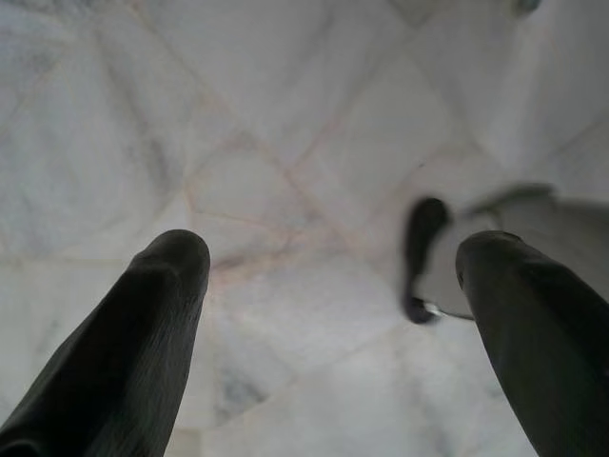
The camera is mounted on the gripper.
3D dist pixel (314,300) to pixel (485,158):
34 cm
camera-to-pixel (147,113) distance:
62 cm
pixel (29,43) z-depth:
63 cm
